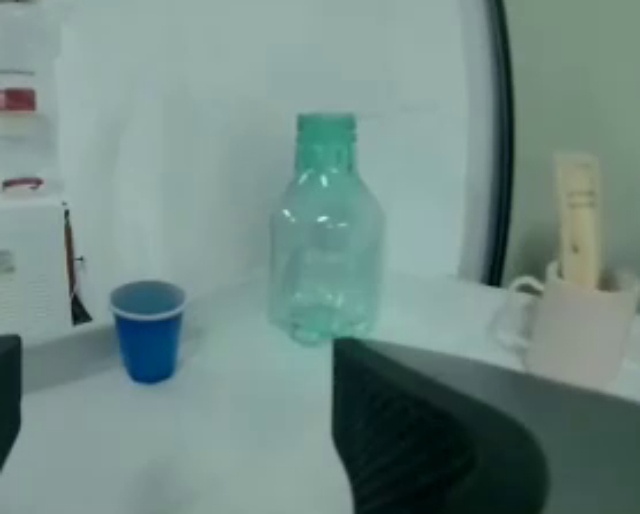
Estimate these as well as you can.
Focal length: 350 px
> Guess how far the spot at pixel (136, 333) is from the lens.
26.3 cm.
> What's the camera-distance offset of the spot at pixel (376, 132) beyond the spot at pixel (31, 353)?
21.6 cm.
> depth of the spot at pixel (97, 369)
28.3 cm.
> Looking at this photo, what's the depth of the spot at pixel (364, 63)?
44.3 cm.
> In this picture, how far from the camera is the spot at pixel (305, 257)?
38.0 cm.
